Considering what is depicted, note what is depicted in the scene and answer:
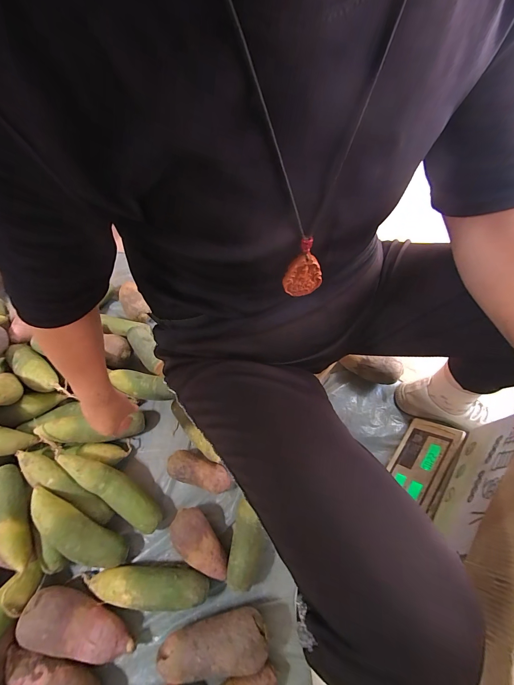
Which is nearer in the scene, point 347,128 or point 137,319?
point 347,128

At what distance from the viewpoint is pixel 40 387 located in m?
0.59

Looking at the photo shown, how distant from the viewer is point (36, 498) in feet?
1.68

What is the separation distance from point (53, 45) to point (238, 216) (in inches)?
4.31

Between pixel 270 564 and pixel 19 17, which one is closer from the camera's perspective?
pixel 19 17

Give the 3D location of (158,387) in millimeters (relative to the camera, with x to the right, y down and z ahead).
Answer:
(-220, 101, 639)

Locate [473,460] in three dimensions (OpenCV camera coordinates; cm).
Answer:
(33.4, 18.3, 44.0)

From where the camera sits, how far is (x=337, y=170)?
0.617 feet

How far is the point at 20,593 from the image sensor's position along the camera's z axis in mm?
474

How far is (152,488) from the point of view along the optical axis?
607 mm

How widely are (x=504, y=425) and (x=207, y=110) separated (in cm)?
54.3

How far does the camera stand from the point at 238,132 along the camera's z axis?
0.498 feet

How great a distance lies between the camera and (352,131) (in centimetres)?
17.2

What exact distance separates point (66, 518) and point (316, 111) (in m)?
0.68

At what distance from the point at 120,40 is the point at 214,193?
0.239 ft

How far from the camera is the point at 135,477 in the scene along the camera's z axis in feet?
2.01

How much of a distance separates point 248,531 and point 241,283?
47.3cm

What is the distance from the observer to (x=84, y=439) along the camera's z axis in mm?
595

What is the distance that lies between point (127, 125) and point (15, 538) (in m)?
0.68

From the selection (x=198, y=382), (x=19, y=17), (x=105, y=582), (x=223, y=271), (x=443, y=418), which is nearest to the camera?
(x=19, y=17)

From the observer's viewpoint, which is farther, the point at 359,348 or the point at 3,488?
the point at 3,488

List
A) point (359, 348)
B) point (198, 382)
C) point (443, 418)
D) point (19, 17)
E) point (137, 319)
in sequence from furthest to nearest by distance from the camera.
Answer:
point (137, 319) > point (443, 418) > point (359, 348) > point (198, 382) > point (19, 17)

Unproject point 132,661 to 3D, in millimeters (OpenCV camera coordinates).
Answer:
(-212, 542, 484)
